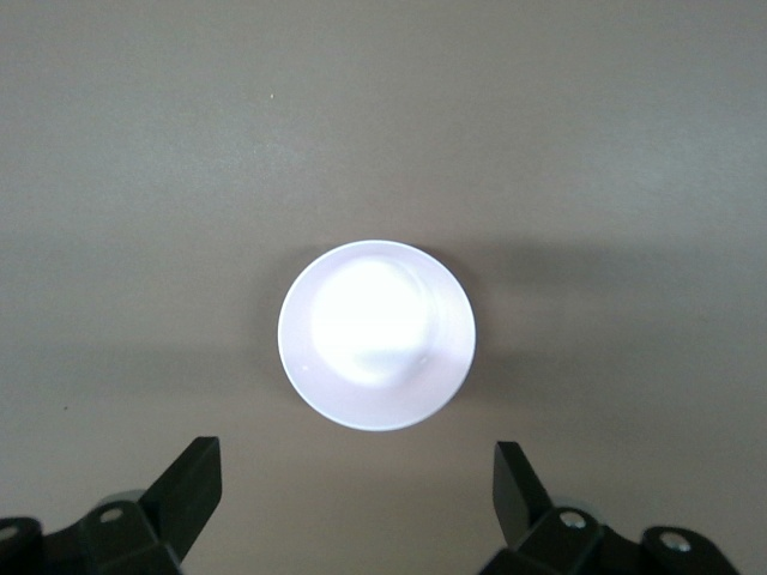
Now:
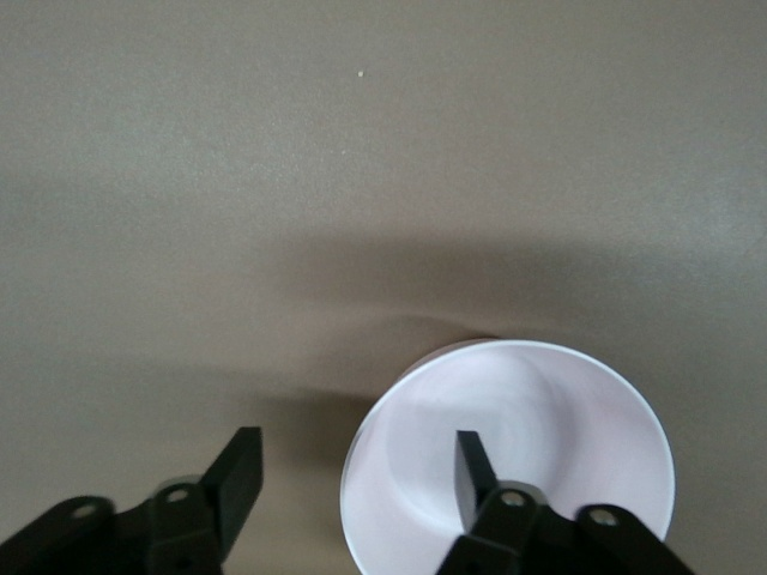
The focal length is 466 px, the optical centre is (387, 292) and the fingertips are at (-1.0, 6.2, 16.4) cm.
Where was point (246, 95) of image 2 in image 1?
[204, 116]
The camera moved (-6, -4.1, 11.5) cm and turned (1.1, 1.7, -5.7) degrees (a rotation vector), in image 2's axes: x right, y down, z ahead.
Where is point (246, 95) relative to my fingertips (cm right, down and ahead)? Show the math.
Same point in image 1: (204, 116)
Lens distortion: small
Corrected for the turn = (204, 116) rotated by (-1.1, -1.7, 5.7) degrees = (207, 106)
Parallax in x = 207 - 246 = -39 px
Pixels from centre = 207 - 387 = -180 px
Depth = (focal length · move right - pixels from centre · move ahead) / parallax = (466 · (-6) - (-180) · 11.5) / (-39) = (-2796 - (-2070)) / (-39) = -726 / (-39) = 18.6 cm
Right of the camera = (x - centre x) · depth / focal length = (246 - 387) · 18.6 / 466 = -5.6 cm
Down from the camera = (y - centre y) · depth / focal length = (95 - 292) · 18.6 / 466 = -7.9 cm
Offset = (right, down, depth) - fingertips = (-5.6, -7.9, 18.6) - (-1.0, 6.2, 16.4) = (-4.6, -14.1, 2.2) cm
Between the fingers? no
